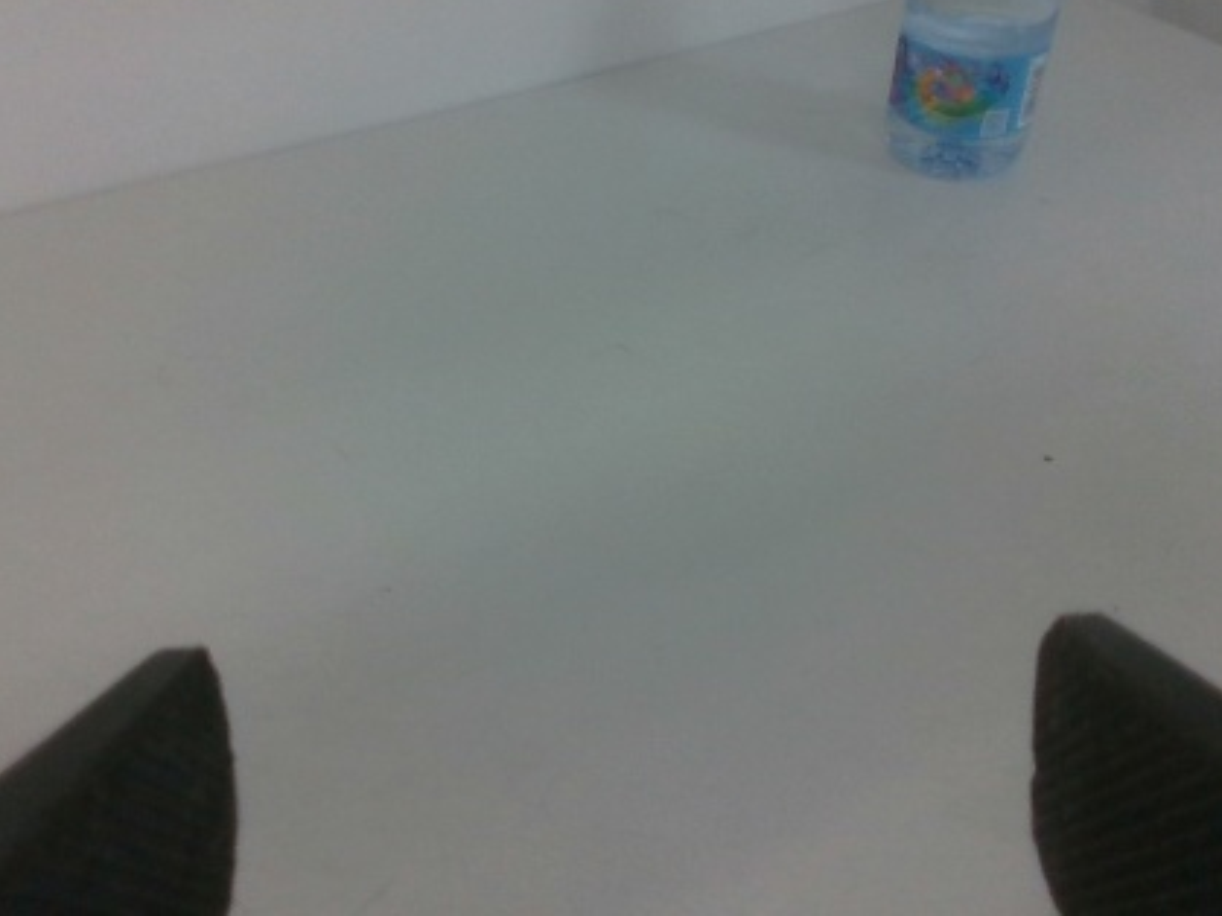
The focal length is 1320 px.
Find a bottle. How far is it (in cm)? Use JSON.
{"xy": [972, 42], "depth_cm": 56.9}
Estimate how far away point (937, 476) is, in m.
0.443
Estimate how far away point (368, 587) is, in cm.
39.8
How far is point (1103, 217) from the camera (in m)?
0.585
